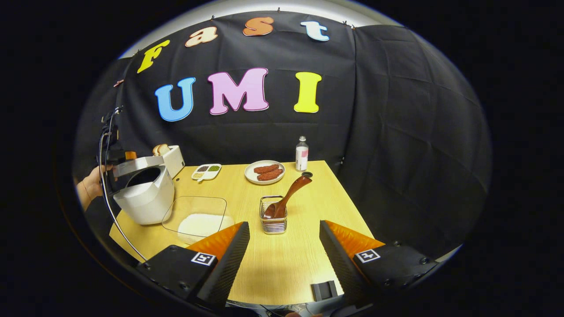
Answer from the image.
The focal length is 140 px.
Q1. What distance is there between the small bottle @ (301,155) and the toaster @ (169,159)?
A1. 29.3 inches

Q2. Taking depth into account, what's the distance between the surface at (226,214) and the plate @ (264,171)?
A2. 13.1 inches

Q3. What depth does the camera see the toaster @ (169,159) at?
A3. 25.0 inches

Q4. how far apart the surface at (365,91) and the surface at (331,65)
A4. 11.3 inches

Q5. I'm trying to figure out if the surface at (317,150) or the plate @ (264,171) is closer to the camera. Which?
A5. the plate @ (264,171)

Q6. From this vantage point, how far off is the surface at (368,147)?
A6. 30.1 inches

